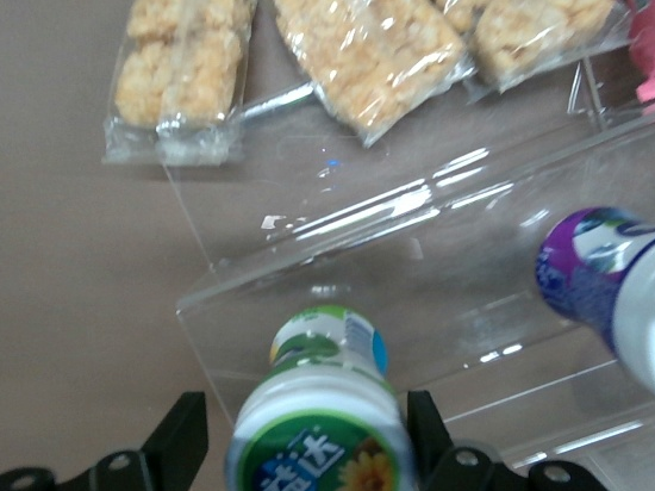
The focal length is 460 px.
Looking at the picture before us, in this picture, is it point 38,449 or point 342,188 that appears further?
point 38,449

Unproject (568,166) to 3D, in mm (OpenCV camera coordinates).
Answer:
(145, -48, 272)

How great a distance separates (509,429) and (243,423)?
0.784 feet

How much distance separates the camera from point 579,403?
0.981 feet

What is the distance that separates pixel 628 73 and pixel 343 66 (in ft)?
0.542

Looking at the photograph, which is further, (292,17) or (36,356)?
(36,356)

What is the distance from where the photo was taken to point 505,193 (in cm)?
27.7

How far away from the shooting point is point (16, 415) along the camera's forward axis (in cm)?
31.8

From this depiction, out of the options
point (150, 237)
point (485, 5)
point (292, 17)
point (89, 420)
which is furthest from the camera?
point (89, 420)

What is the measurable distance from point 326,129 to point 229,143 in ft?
0.204

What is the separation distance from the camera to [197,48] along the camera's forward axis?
24.0cm

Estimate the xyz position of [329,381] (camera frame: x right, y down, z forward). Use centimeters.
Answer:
(0.1, 3.9, 13.0)

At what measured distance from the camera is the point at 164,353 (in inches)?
12.04

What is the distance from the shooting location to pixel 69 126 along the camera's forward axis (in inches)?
11.22

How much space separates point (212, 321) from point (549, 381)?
0.225m

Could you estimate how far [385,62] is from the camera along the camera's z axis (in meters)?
0.229

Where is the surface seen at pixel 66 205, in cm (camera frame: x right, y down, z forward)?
(-16.6, -2.5, 29.3)

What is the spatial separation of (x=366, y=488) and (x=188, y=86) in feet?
0.661

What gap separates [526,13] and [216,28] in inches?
6.12

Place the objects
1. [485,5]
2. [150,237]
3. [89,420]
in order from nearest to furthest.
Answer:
[485,5]
[150,237]
[89,420]

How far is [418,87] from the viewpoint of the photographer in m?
0.224

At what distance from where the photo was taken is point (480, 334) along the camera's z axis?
0.292 m

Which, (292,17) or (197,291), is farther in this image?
(197,291)
